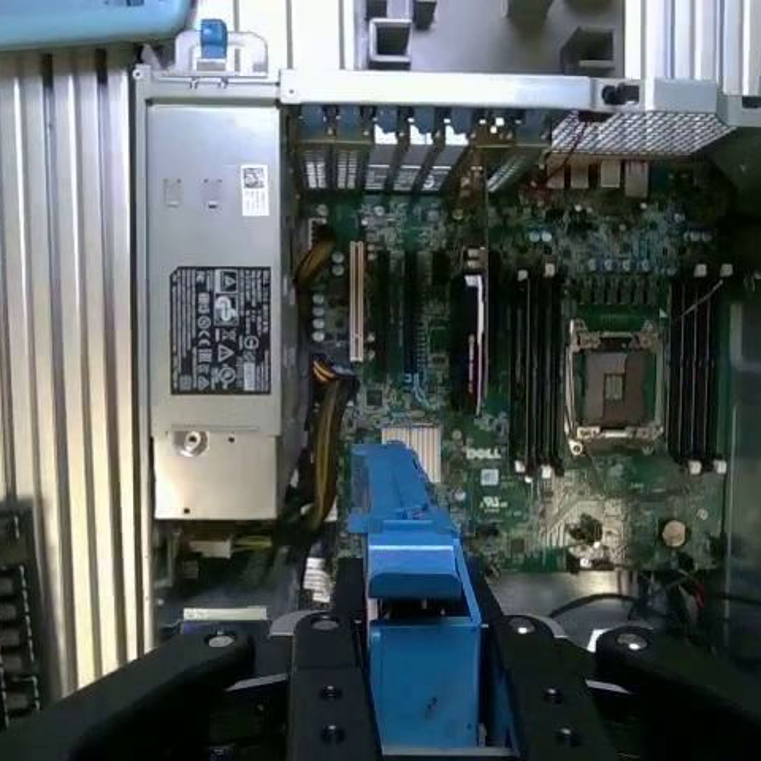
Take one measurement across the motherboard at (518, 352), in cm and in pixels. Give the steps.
Actual size ≈ 28.7 cm
Edges: (515, 194), (523, 571)
Apparent size = √((523 - 515)² + (571 - 194)²) = 377 px
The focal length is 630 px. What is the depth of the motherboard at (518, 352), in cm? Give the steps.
Distance = focal length · actual size / apparent size = 630 · 28.7 / 377 = 48.0 cm
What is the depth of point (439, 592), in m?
0.12
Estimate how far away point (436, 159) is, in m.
0.39
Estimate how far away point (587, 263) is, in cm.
46.5
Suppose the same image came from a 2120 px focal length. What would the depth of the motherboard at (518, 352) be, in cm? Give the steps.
Distance = focal length · actual size / apparent size = 2120 · 28.7 / 377 = 161.4 cm
